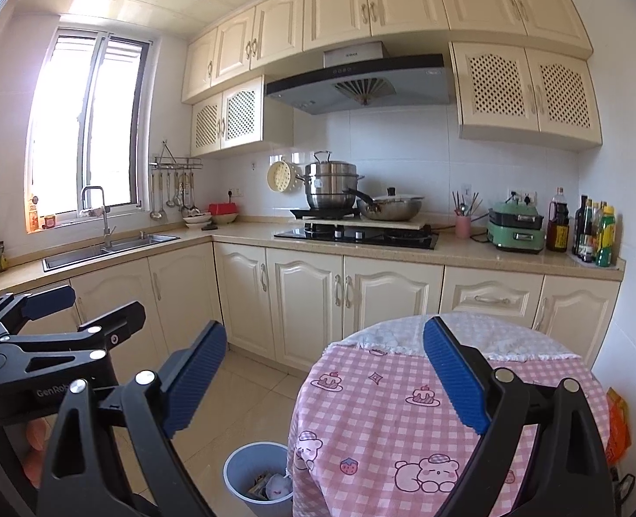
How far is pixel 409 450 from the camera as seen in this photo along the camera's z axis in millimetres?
267

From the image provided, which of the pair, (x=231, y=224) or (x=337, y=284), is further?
(x=231, y=224)

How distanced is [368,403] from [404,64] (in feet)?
3.798

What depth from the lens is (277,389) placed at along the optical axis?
4.345 ft

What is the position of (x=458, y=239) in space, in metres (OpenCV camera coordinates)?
(0.687, -0.090, 1.193)

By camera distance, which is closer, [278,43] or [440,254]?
[440,254]

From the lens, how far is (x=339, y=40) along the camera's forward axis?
3.270 ft

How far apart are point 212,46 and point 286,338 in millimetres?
2047

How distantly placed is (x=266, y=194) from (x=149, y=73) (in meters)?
1.419

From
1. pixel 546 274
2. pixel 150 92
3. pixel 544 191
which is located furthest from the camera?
pixel 150 92

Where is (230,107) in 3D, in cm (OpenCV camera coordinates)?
(-60.4, -102.6, 156.4)

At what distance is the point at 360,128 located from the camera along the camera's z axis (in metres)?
1.498

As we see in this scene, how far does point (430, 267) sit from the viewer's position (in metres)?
0.935

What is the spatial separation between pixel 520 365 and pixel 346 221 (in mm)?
954

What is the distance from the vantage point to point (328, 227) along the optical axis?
1.358 meters

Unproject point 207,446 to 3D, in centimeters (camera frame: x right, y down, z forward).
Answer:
(-48.6, 82.5, 89.0)

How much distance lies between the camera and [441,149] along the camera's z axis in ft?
4.243

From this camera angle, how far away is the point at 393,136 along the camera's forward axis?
1.413 metres

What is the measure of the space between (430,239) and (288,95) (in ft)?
3.374

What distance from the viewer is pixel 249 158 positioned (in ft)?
6.449

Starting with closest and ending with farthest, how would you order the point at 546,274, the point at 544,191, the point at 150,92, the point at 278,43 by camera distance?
the point at 546,274, the point at 544,191, the point at 278,43, the point at 150,92

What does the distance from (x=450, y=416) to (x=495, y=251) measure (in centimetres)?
83.6

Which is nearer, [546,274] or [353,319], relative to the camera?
[546,274]
